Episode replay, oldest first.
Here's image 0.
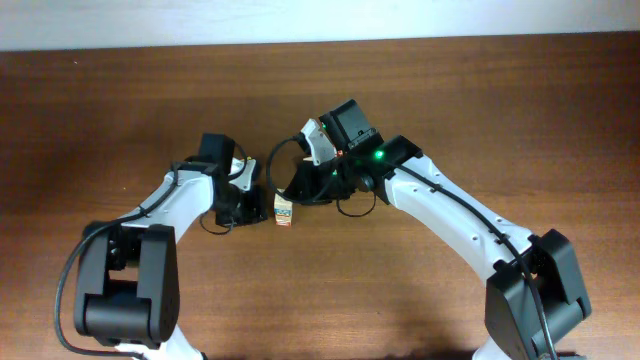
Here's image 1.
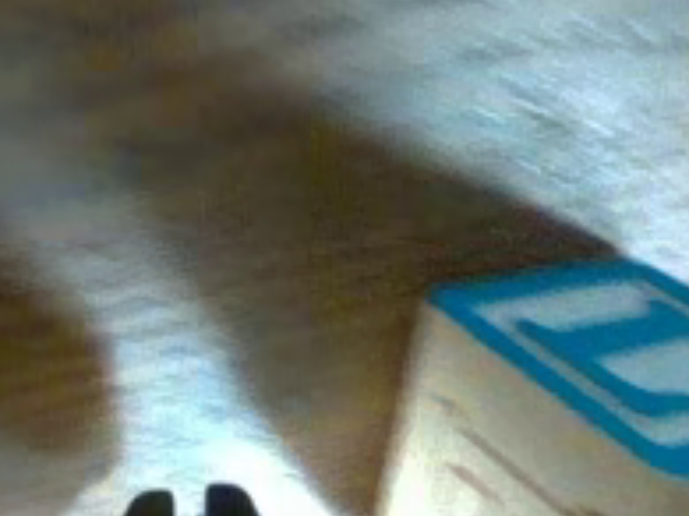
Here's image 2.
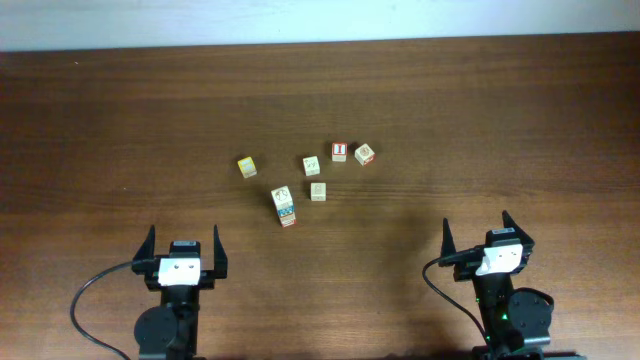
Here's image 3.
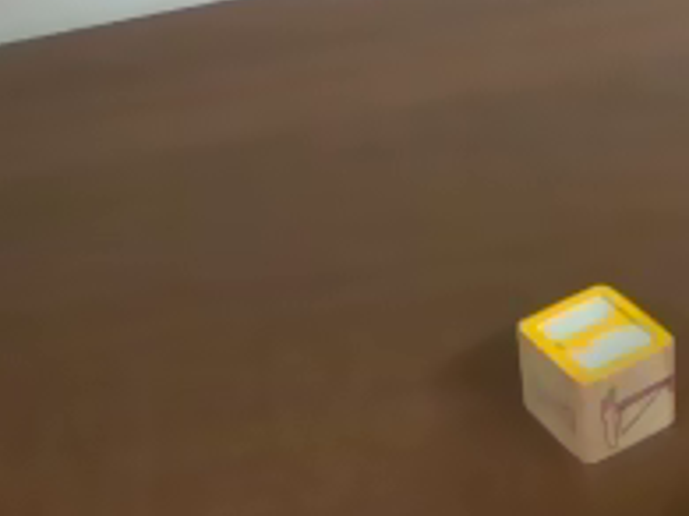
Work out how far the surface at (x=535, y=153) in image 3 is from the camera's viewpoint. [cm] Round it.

45 centimeters.

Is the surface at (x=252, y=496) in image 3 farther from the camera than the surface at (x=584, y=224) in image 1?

Yes.

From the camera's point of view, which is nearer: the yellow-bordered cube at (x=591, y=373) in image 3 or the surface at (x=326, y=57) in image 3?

The yellow-bordered cube at (x=591, y=373) in image 3.

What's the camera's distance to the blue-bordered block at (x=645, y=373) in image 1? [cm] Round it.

10 centimeters.

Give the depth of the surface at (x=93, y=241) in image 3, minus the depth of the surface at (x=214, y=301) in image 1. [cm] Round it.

34 centimeters.

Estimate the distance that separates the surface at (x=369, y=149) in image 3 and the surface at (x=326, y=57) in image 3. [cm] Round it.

9 centimeters.

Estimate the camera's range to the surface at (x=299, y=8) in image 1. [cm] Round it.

9 centimeters.

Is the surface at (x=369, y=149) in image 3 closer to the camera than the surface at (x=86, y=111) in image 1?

No.

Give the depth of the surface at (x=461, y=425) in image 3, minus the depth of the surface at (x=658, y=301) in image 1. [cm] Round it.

22 centimeters.

